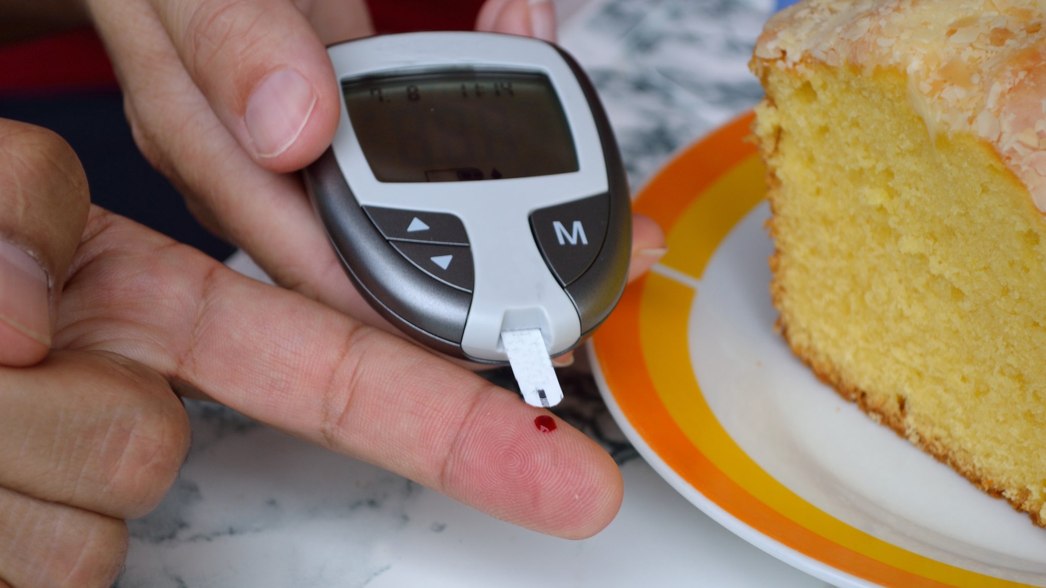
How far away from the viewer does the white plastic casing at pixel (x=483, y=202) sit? approximately 0.209 metres
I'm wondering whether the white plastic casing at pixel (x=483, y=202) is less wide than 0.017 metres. no
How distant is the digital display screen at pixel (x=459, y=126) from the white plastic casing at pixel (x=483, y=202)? approximately 0.020 metres
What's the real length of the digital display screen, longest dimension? approximately 0.039 metres
